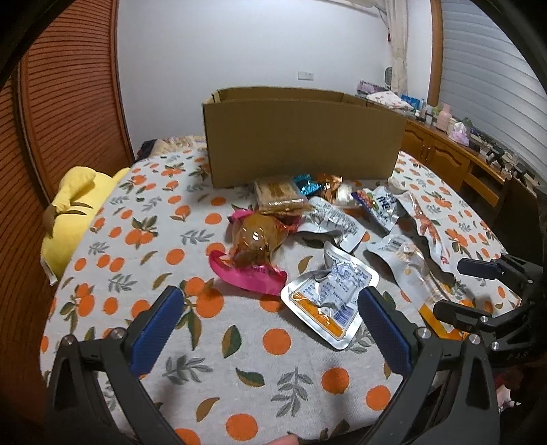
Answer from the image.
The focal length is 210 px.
**Question:** Estimate the distance from the camera to the tablecloth at (144, 219).
Options: 350mm | 235mm | 158mm
**Answer:** 235mm

**Question:** Quick one: the spot at (215, 159) or the pink-wrapped snack at (251, 252), which is farther out from the camera?
Options: the spot at (215, 159) | the pink-wrapped snack at (251, 252)
**Answer:** the spot at (215, 159)

**Question:** Are the camera and the cardboard box at (303, 137) less than 400mm apart?
Options: No | Yes
**Answer:** Yes

**Question:** Identify whichever of the spot at (238, 49) and the spot at (360, 370) lies farther from the camera.
Options: the spot at (360, 370) | the spot at (238, 49)
**Answer:** the spot at (238, 49)

**Question:** I'm trying to figure out if the spot at (256, 331) or the spot at (408, 252) is closer to the camera. Which?
Options: the spot at (408, 252) | the spot at (256, 331)
**Answer:** the spot at (256, 331)

**Question:** I'm checking: the spot at (351, 62) further than 740mm from the camera?
Options: No | Yes
**Answer:** Yes

